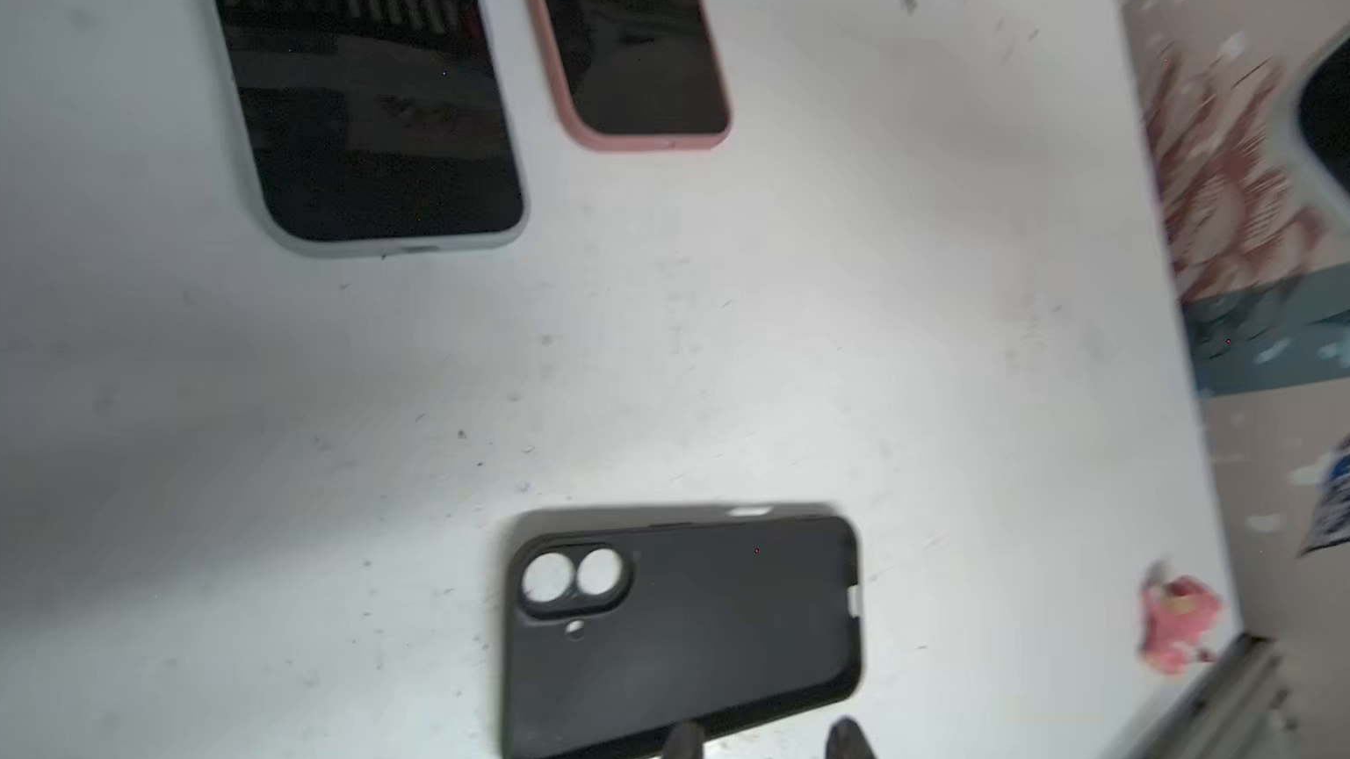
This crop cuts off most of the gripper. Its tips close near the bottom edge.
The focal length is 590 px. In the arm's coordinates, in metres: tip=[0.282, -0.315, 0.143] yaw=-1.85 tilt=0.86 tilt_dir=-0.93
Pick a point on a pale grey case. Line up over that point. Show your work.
Pale grey case: pixel (361, 80)
Where the gripper would land: (537, 642)
Offset right in the image ≈ -0.064 m
Offset up in the image ≈ 0.157 m
Image right, in the arm's axes = (cos(yaw), sin(yaw)) = (cos(-1.85), sin(-1.85)) = (-0.276, -0.961)
Image up, in the arm's axes = (-sin(yaw), cos(yaw)) = (0.961, -0.276)
Move = offset right · image right + offset up · image up = -0.064 · (-0.276, -0.961) + 0.157 · (0.961, -0.276) = (0.169, 0.018) m
New position = tip + move = (0.282, -0.315) + (0.169, 0.018) = (0.451, -0.297) m
Distance to move = √(0.169² + 0.018²) = 0.170 m
Already lined up (within 0.02 m)? 0.170 ≥ 0.02, so no
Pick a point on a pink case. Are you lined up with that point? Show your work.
Pink case: pixel (627, 17)
Where the gripper would land: (537, 642)
Offset right in the image ≈ 0.017 m
Offset up in the image ≈ 0.216 m
Image right, in the arm's axes = (cos(yaw), sin(yaw)) = (cos(-1.85), sin(-1.85)) = (-0.276, -0.961)
Image up, in the arm's axes = (-sin(yaw), cos(yaw)) = (0.961, -0.276)
Move = offset right · image right + offset up · image up = 0.017 · (-0.276, -0.961) + 0.216 · (0.961, -0.276) = (0.203, -0.076) m
New position = tip + move = (0.282, -0.315) + (0.203, -0.076) = (0.485, -0.391) m
Distance to move = √(0.203² + (-0.076)²) = 0.217 m
Lined up (within 0.02 m)? 0.217 ≥ 0.02, so no
